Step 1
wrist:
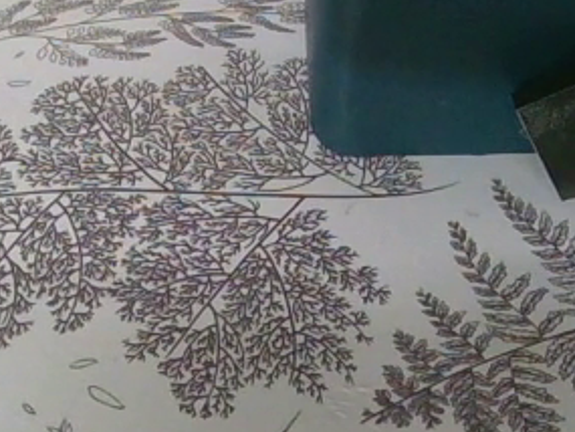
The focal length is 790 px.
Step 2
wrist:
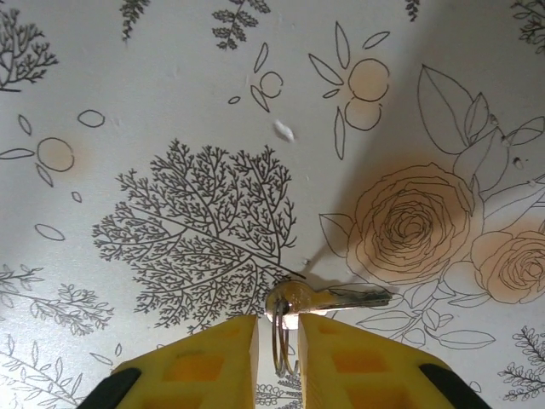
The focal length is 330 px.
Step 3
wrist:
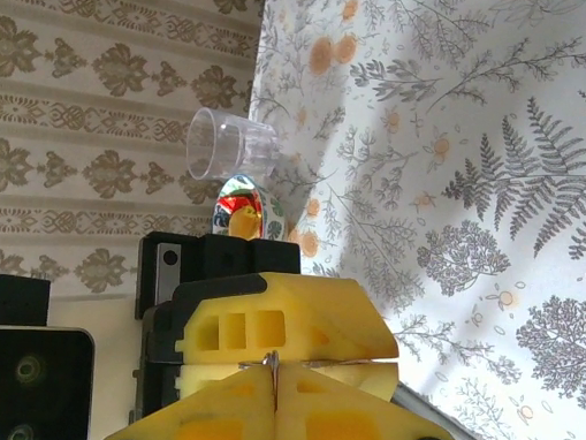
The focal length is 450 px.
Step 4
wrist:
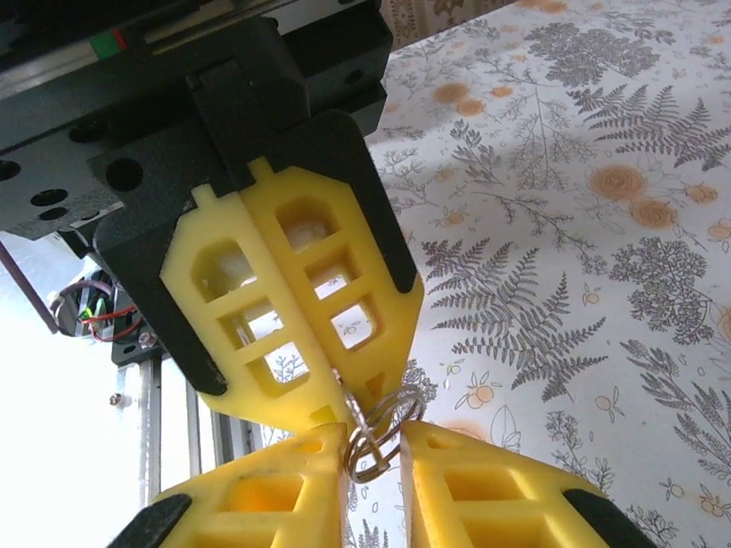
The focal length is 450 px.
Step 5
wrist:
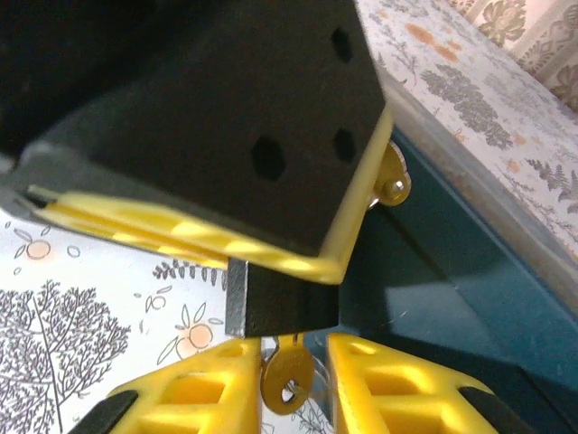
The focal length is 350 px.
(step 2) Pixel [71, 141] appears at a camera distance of 0.08 metres.
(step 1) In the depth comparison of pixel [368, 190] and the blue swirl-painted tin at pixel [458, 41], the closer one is the blue swirl-painted tin at pixel [458, 41].
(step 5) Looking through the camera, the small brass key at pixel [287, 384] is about 0.09 metres away.
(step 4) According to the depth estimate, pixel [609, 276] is 0.31 metres from the camera.
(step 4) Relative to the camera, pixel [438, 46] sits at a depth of 0.57 metres.
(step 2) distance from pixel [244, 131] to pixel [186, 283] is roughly 0.05 metres
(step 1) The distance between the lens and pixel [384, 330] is 0.18 metres.
